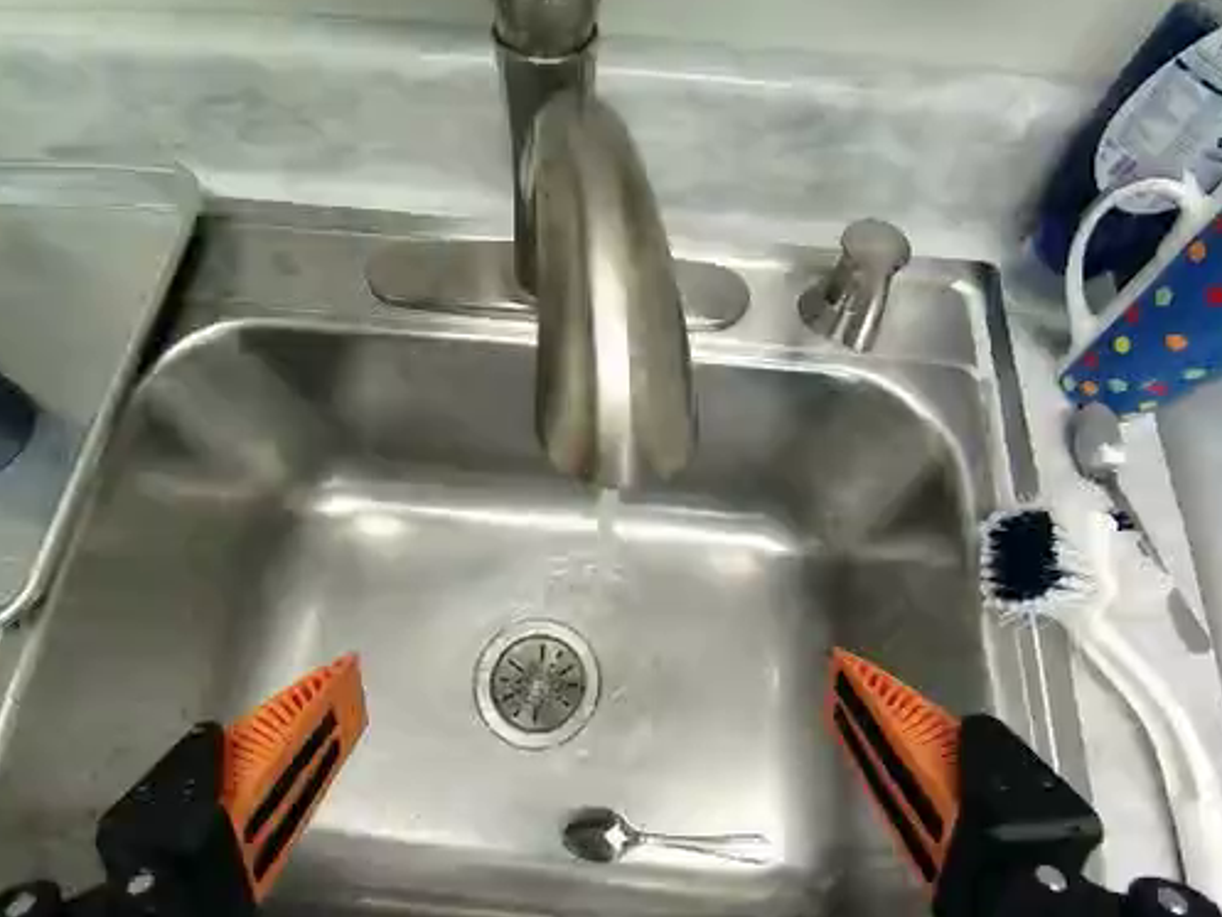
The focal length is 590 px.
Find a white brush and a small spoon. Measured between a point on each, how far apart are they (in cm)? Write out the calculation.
White brush: pixel (1144, 679), depth ≈ 30.9 cm
Small spoon: pixel (667, 842), depth ≈ 48.1 cm
Offset across the image ≈ 29.1 cm
Depth offset = 48.1 − 30.9 = 17.2 cm
Straight-line distance = √(offset across the image² + depth offset²) = √(29.1² + 17.2²) = 33.8 cm
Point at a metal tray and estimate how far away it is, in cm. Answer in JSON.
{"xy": [116, 264], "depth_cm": 40.4}
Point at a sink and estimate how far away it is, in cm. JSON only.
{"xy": [370, 778], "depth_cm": 49.6}
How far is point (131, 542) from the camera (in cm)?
37.0
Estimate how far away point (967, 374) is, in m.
0.39
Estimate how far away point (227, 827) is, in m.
0.12
